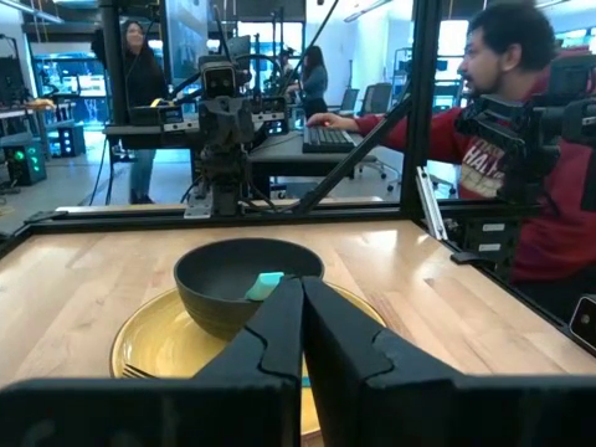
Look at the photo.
Measured from the camera, the surface at column 266, row 251 sits behind the surface at column 385, row 337 by 39.5 centimetres.
In this image, the depth of the surface at column 386, row 301 is roughly 49.5 centimetres.
The surface at column 279, row 350 lies at a distance from the surface at column 266, row 251 of about 40.2 centimetres.
The surface at column 279, row 350 is at a depth of 6.5 centimetres.
The surface at column 65, row 359 is at a depth of 37.3 centimetres.
The range from the camera to the surface at column 117, row 126 is 112.9 centimetres.
Going straight from the surface at column 385, row 337 to the surface at column 117, row 126 covers 122.6 centimetres.
In the real scene, the surface at column 189, row 337 and the surface at column 386, row 301 are separated by 23.8 centimetres, point to point.
